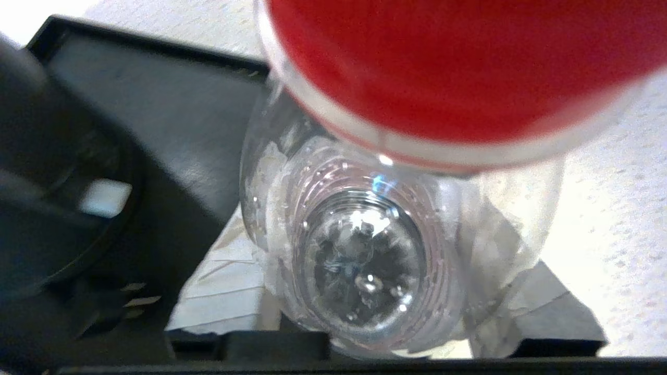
- the surface at [148, 349] camera range (centimetres): 19.8
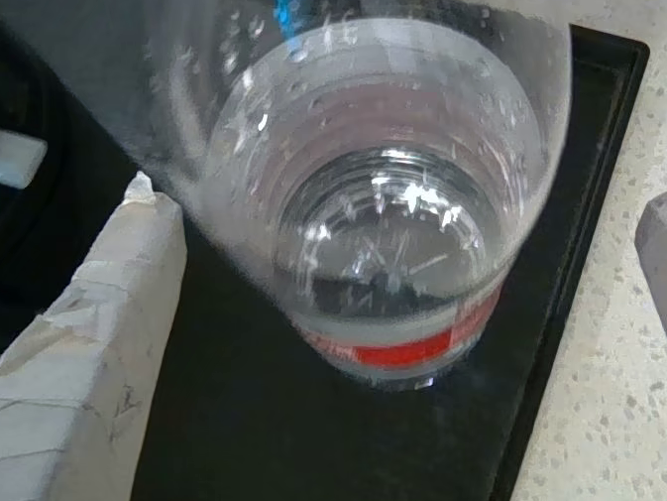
- the surface at [489, 432] camera range (centimetres): 20.2
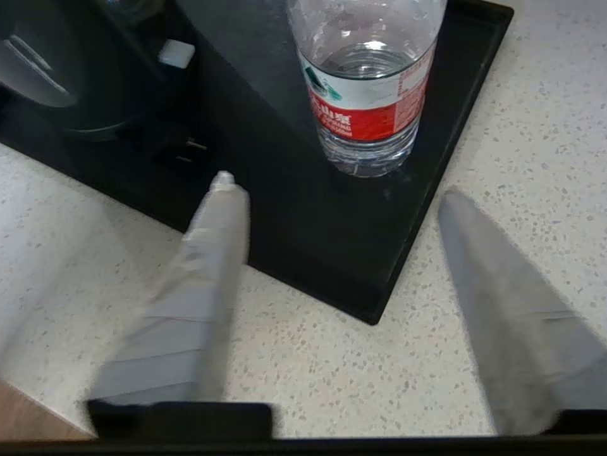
- the surface at [100, 68] camera range (centimetres): 24.9
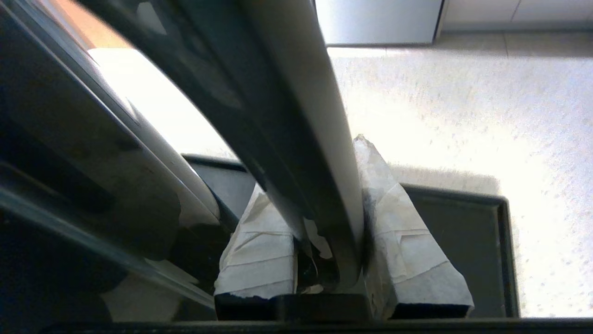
- the surface at [515, 288] camera range (centimetres): 23.8
